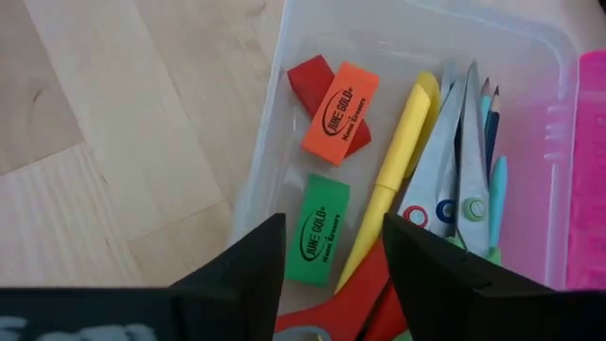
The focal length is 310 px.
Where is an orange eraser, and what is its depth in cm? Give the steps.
Location: (346, 102)
Edges: (321, 103), (360, 122)
Span in the image = √((360 − 321)² + (122 − 103)²) = 43 px
Real span ≈ 1.9 cm
Depth = focal length × real span ÷ span in the image = 310 × 1.9 ÷ 43 = 13.7 cm
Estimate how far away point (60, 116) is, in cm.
14.1
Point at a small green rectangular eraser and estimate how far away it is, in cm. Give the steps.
Location: (312, 250)
Edges: (304, 281), (330, 179)
Span in the image = √((330 − 304)² + (281 − 179)²) = 105 px
Real span ≈ 4.7 cm
Depth = focal length × real span ÷ span in the image = 310 × 4.7 ÷ 105 = 13.9 cm
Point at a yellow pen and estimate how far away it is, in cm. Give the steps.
Location: (404, 138)
Edges: (347, 280), (434, 77)
Span in the image = √((434 − 347)² + (280 − 77)²) = 221 px
Real span ≈ 10.7 cm
Depth = focal length × real span ÷ span in the image = 310 × 10.7 ÷ 221 = 15.0 cm
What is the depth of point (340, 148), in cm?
13.3
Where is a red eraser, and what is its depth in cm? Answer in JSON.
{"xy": [310, 76], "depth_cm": 14.6}
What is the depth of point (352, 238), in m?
0.149
